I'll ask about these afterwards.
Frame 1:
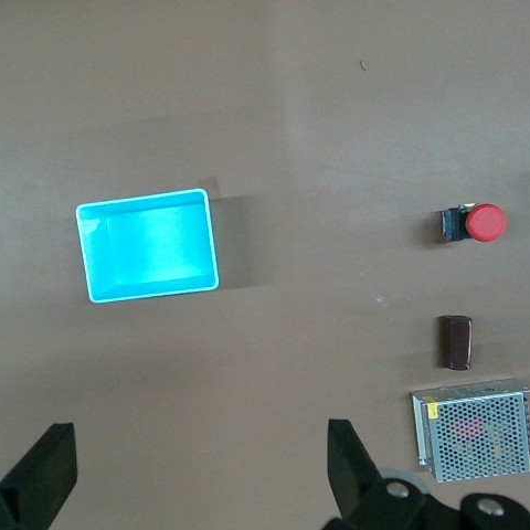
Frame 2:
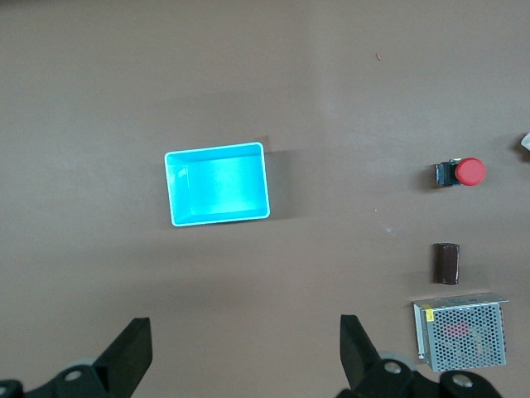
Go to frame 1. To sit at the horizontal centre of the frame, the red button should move left.
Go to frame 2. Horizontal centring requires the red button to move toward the left.
